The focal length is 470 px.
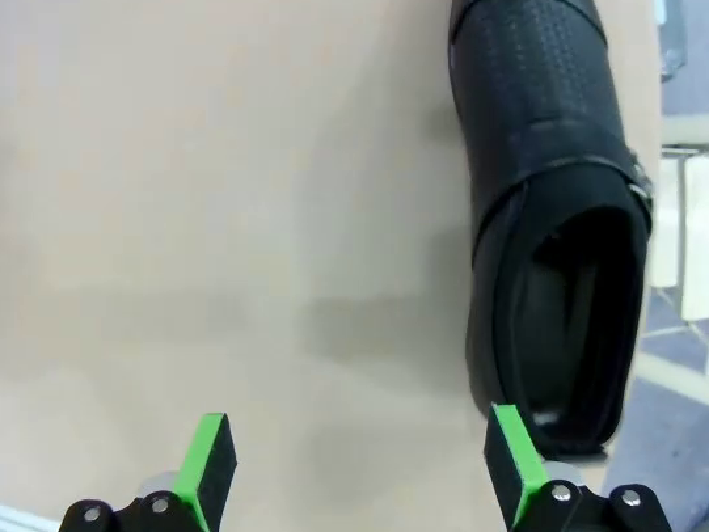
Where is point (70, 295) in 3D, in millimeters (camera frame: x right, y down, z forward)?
(-175, 17, 257)

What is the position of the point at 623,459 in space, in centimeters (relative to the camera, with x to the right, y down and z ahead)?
(87.1, 61.4, 127.9)

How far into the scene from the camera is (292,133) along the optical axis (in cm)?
23.9

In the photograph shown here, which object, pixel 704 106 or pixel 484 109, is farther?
pixel 704 106

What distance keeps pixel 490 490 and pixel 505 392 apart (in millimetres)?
143

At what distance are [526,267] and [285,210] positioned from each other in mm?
133

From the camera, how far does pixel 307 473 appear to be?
0.913ft

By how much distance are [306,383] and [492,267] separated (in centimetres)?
13.9

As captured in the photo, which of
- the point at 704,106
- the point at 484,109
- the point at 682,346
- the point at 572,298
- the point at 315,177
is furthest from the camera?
the point at 682,346

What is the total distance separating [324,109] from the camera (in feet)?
0.777

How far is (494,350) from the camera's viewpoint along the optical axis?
0.583 ft

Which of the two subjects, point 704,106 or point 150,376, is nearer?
point 150,376

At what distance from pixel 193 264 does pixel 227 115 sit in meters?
0.082

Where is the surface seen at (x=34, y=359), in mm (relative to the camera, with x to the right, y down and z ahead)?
(-215, 61, 266)

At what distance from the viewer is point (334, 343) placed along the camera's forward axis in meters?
0.261

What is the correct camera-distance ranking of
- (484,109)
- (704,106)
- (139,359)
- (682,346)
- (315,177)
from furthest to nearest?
(682,346), (704,106), (139,359), (315,177), (484,109)

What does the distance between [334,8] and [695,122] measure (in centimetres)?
57.0

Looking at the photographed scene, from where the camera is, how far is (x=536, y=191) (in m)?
0.152

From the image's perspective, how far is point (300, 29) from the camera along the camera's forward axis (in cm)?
22.8

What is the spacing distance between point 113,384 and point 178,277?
88 mm

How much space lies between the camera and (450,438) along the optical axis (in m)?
0.273

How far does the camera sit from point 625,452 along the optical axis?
127.4 centimetres

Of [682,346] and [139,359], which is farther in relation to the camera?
[682,346]
